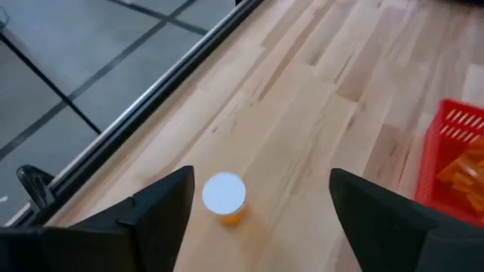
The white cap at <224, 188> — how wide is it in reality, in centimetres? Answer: around 4.3 cm
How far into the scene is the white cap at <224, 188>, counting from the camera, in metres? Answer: around 0.253 m
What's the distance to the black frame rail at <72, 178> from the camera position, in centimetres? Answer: around 33.3 cm
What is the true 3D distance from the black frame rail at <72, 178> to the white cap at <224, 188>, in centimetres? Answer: around 22.9 cm
